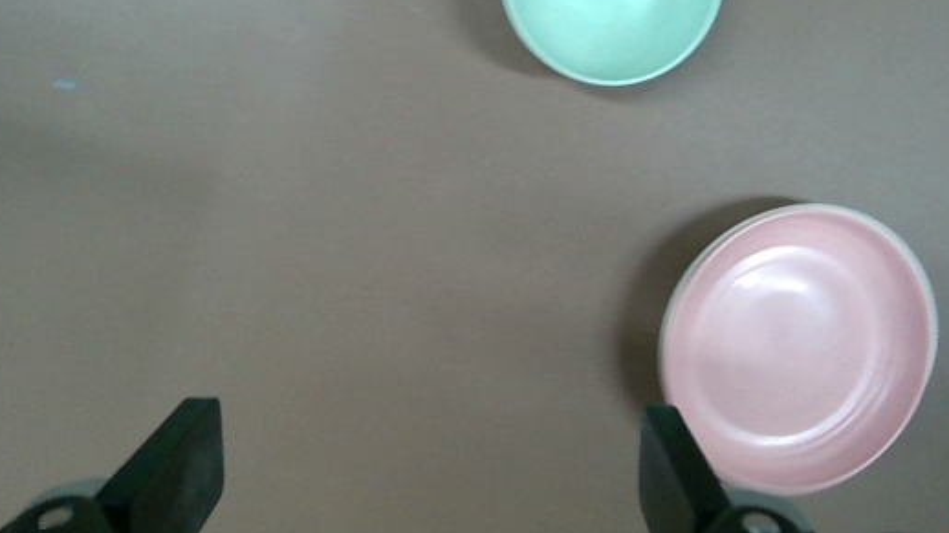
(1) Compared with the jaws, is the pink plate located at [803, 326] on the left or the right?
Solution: right
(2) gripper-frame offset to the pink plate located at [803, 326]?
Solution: right 241 mm, down 75 mm and forward 332 mm
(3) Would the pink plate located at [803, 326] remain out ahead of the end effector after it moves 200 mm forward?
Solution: yes
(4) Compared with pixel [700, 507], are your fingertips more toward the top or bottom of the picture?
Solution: top
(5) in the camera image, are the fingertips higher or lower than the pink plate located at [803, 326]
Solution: lower
